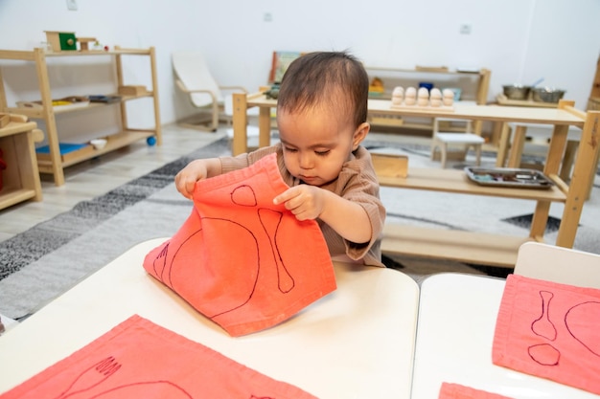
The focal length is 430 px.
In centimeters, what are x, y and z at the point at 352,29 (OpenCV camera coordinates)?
(59, -192, 486)

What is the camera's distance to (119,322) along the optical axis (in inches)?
24.5

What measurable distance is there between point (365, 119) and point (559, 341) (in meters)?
0.51

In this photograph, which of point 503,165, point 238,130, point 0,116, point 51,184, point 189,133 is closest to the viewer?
point 238,130

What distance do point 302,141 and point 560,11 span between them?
478cm

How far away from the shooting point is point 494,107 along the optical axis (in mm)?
1987

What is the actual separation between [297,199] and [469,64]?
468 cm

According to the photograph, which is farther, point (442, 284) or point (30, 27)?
point (30, 27)

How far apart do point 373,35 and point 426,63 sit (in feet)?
2.18

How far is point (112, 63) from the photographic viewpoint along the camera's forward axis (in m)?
3.87

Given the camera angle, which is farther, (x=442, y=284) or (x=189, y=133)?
(x=189, y=133)

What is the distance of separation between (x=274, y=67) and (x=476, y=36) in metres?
2.23

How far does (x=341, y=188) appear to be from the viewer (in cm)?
87

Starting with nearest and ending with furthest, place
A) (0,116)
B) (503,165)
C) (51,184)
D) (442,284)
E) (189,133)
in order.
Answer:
(442,284)
(0,116)
(51,184)
(503,165)
(189,133)

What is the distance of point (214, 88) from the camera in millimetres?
5047

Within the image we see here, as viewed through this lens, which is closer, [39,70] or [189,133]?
[39,70]

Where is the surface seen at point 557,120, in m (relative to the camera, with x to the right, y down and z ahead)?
(1.02, -0.32, 1.71)

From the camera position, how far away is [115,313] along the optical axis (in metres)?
0.64

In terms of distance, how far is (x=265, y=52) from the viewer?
16.8 feet

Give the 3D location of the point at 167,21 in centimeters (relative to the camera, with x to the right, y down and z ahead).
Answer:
(-145, -195, 471)

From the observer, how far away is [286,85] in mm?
805

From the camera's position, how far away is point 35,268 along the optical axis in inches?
70.7

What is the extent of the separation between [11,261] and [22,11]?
192cm
